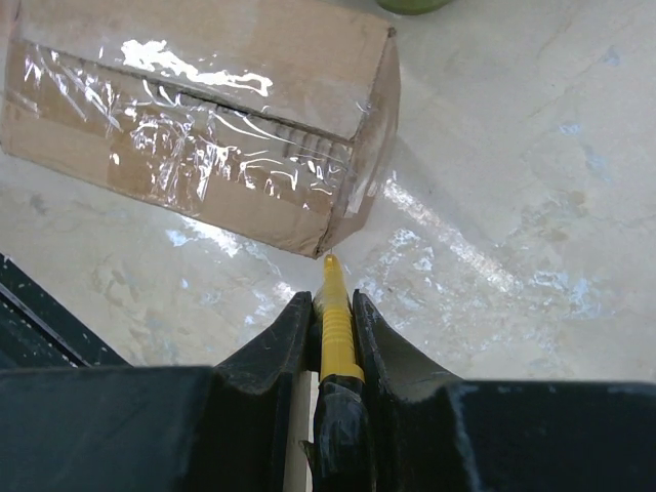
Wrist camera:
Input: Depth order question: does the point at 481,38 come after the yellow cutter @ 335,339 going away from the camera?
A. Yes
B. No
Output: A
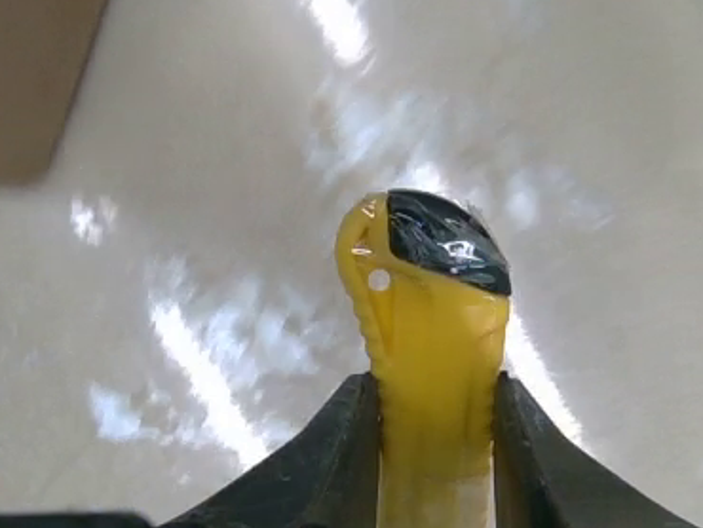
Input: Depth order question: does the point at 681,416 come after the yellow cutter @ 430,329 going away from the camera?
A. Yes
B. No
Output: A
